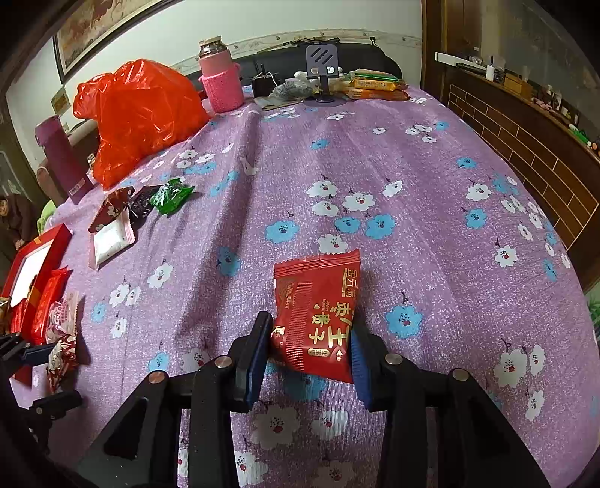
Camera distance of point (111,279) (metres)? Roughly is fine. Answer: 0.16 metres
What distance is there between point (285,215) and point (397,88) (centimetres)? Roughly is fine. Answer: 37 centimetres
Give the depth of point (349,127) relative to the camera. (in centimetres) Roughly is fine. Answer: 27 centimetres
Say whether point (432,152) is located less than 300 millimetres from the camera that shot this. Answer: yep
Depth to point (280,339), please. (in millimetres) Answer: 101 millimetres
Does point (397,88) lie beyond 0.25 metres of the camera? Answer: yep
